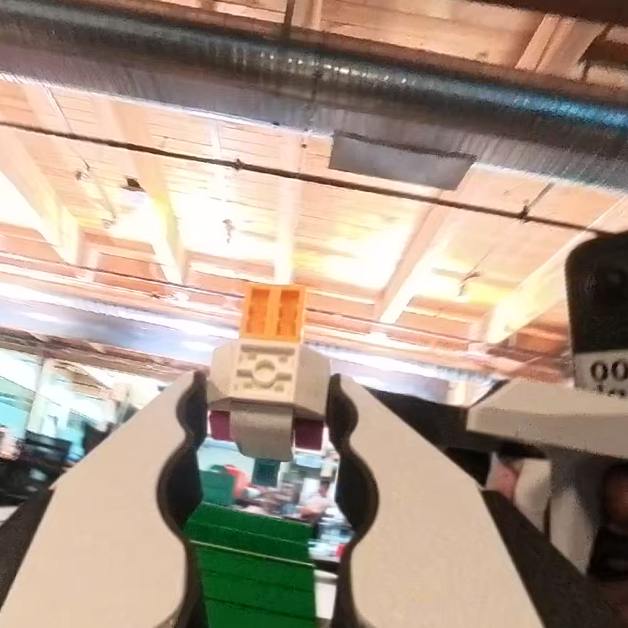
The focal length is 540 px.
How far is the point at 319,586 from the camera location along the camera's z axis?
0.82 m

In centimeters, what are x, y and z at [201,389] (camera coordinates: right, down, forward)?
(-2.7, 2.0, 12.6)

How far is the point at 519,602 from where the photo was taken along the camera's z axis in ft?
0.23

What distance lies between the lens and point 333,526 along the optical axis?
12.527ft

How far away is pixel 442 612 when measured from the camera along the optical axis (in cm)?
6.7

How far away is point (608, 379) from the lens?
0.25 meters

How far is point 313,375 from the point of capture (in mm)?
136

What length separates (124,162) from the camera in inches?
170.20

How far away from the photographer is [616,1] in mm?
2477

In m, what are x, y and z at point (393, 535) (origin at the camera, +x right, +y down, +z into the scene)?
(0.013, 0.036, 0.080)

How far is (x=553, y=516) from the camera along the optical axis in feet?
0.46
